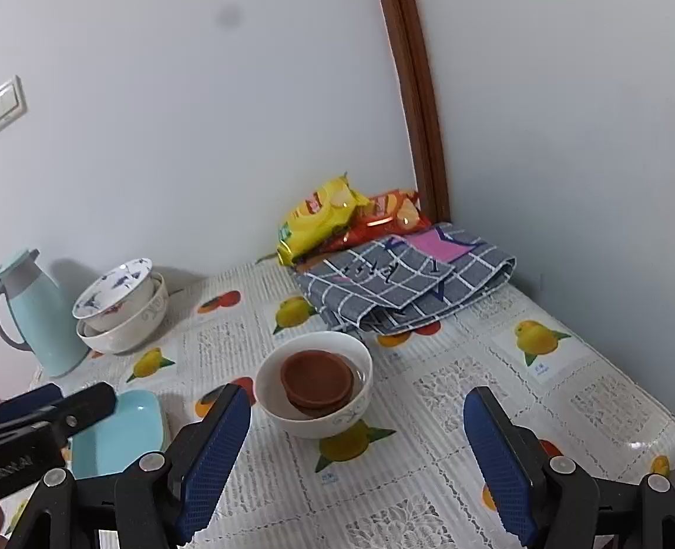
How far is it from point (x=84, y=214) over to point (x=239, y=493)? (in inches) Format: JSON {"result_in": 23.5}
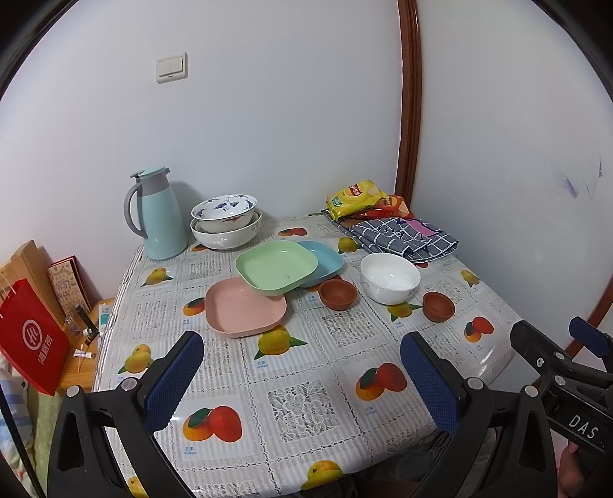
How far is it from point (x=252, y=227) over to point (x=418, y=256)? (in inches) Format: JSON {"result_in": 16.6}
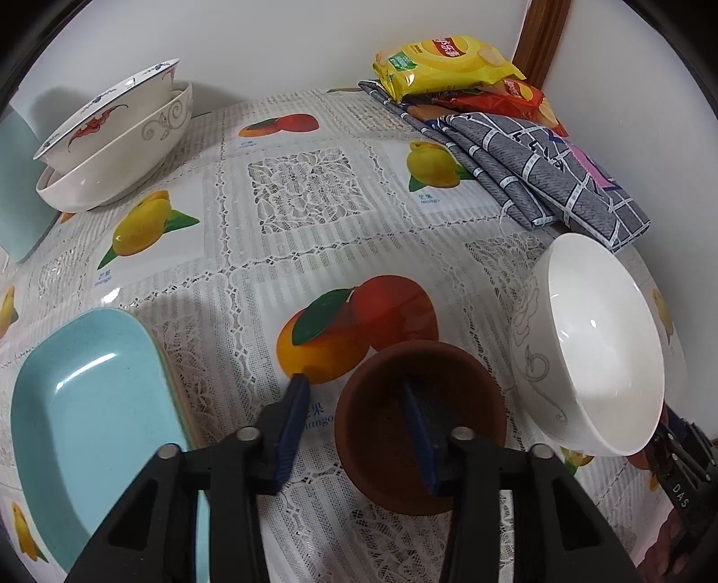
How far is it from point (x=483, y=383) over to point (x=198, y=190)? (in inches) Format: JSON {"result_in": 8.9}
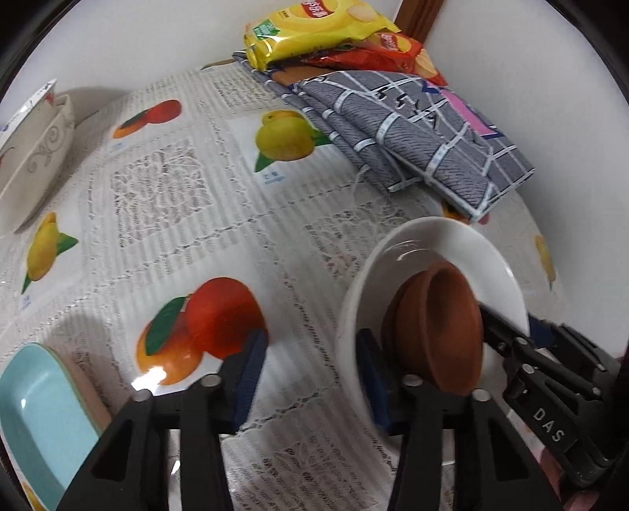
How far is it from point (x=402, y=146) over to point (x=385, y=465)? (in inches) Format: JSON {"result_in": 8.4}
